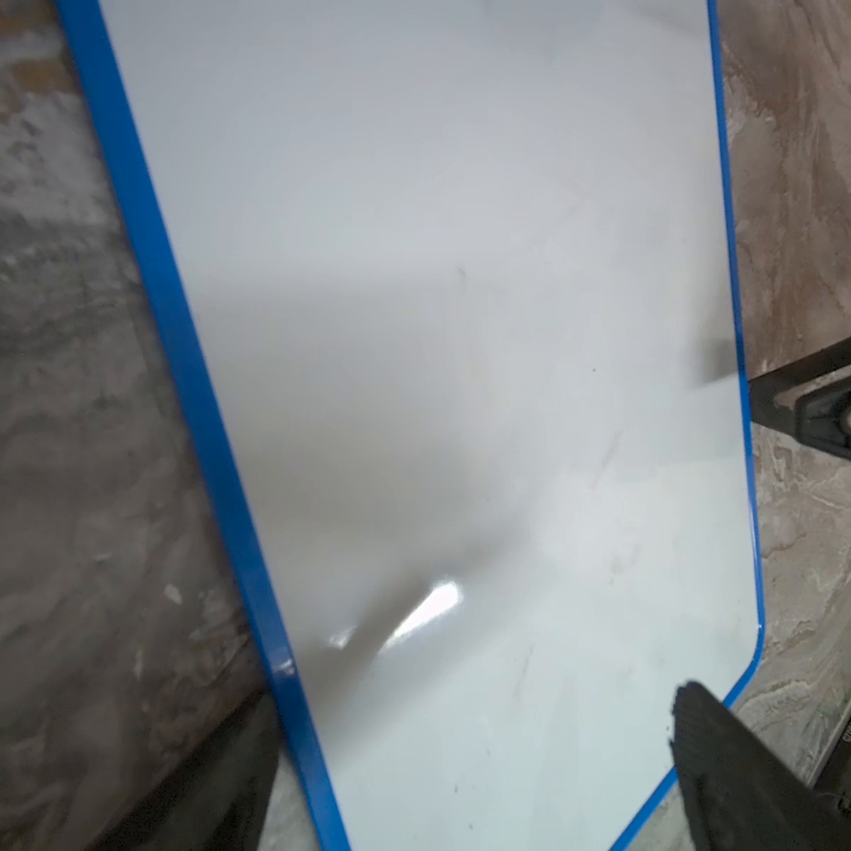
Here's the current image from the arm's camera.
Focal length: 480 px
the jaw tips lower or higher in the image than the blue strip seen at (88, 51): lower
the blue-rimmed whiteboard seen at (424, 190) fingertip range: 10.6 cm
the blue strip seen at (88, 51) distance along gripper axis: 3.1 cm
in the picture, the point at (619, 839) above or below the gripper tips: below
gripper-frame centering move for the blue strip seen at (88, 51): 6.1 cm to the left, then 10.5 cm up
